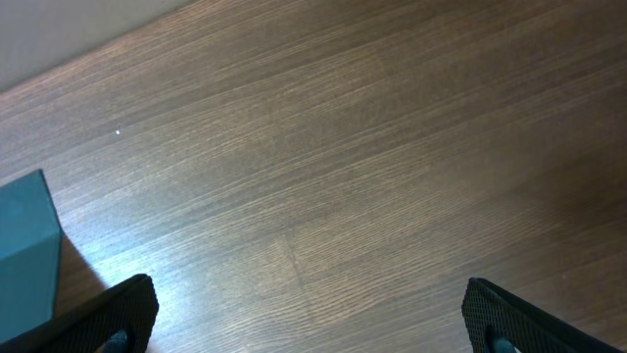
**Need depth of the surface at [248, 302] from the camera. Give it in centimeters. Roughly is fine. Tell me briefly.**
Depth: 33cm.

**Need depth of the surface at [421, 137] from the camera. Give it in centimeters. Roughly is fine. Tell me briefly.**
Depth: 33cm.

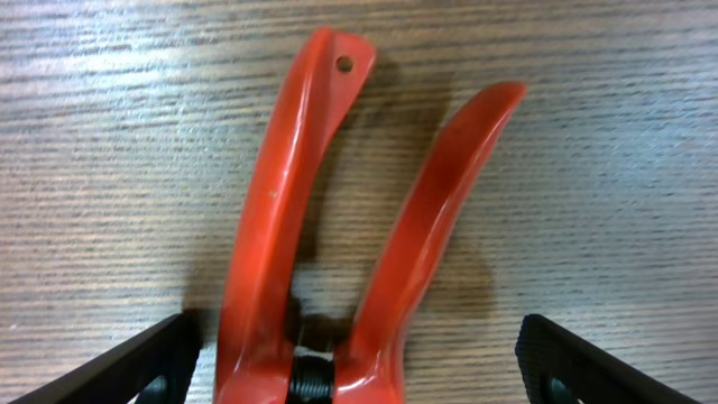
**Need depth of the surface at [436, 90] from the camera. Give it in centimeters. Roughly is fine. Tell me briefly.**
Depth: 9cm.

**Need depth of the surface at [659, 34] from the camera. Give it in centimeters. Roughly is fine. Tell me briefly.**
Depth: 9cm.

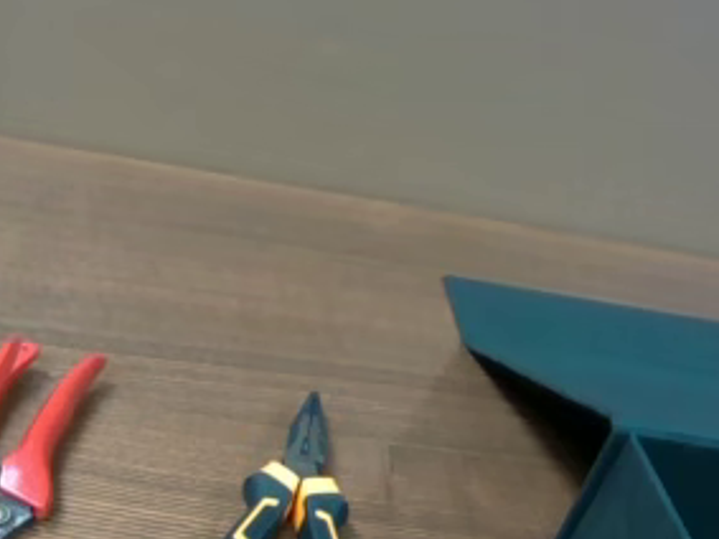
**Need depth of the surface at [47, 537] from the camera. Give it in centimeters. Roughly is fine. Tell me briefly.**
Depth: 29cm.

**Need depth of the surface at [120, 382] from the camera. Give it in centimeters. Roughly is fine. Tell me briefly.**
Depth: 38cm.

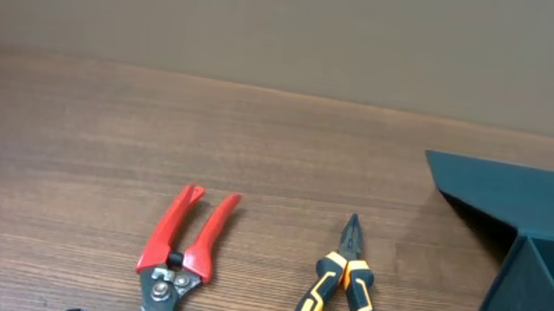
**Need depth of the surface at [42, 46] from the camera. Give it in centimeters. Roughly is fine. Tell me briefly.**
Depth: 64cm.

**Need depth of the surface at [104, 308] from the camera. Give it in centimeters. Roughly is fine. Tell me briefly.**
Depth: 29cm.

